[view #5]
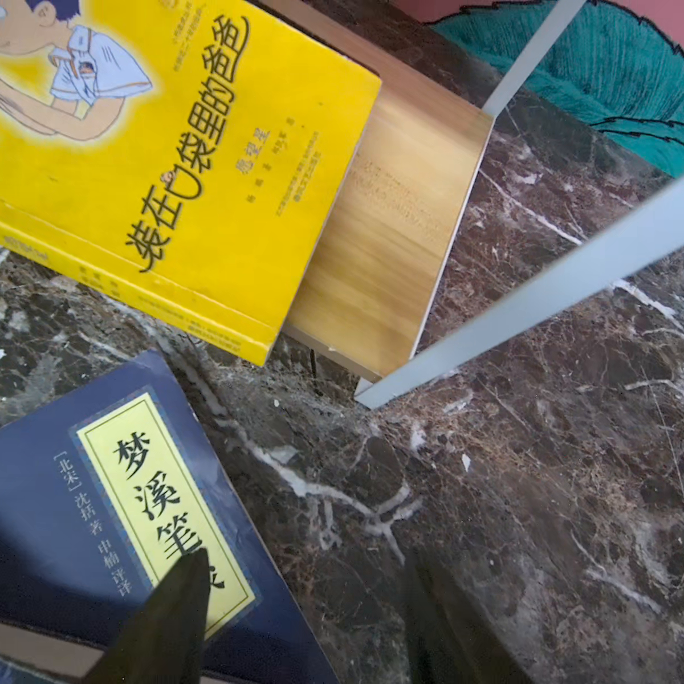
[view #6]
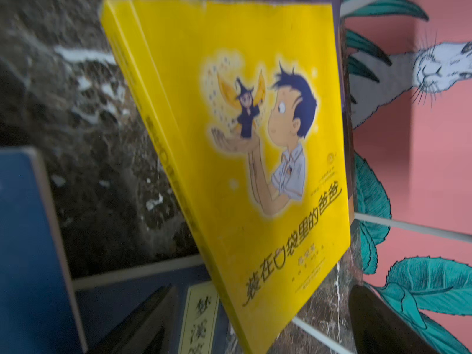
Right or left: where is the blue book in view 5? left
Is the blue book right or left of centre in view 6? left
